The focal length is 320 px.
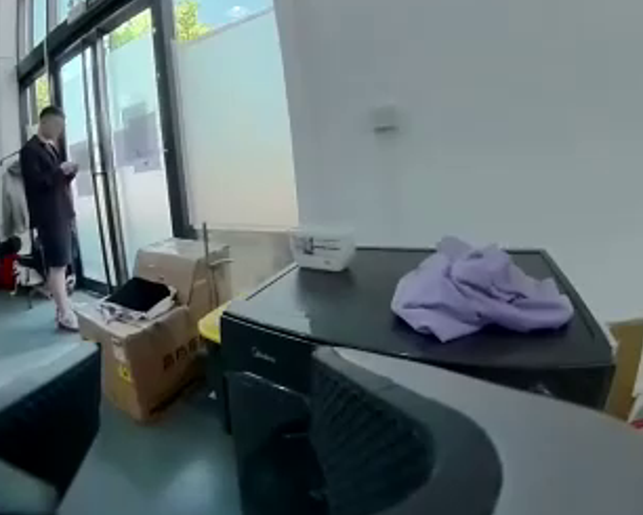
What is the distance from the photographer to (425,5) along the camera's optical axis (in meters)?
0.953

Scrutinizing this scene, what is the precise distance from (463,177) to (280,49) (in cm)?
85.5

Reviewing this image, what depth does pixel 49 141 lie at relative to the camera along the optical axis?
1576 mm

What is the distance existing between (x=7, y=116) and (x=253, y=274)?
136.01 inches

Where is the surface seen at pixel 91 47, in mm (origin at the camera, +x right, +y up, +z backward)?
(-1816, 1754, -1773)

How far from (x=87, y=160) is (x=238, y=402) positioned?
8.593 ft

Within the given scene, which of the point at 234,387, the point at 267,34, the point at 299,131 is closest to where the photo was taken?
the point at 234,387

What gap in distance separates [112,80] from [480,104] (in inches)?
96.56

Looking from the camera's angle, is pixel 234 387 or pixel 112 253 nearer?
pixel 234 387

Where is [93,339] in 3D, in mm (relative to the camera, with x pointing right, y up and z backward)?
(-991, -425, -1192)

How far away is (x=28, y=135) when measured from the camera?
2395mm

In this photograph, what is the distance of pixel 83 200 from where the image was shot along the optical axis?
227.1 centimetres

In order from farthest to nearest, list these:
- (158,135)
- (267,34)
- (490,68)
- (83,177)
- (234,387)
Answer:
1. (83,177)
2. (158,135)
3. (267,34)
4. (490,68)
5. (234,387)

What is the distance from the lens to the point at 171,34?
5.122 feet

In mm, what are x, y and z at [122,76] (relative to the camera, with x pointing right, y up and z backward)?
(-1427, 1363, -1796)

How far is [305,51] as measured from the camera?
44.01 inches

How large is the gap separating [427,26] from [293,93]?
22.20 inches

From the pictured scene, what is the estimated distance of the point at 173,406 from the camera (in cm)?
134.1

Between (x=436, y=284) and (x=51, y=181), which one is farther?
(x=51, y=181)

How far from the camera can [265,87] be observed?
1.500m

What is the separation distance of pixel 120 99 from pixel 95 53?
56.2 cm

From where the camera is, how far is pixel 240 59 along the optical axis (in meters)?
1.502

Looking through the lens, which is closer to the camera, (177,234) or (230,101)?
(230,101)
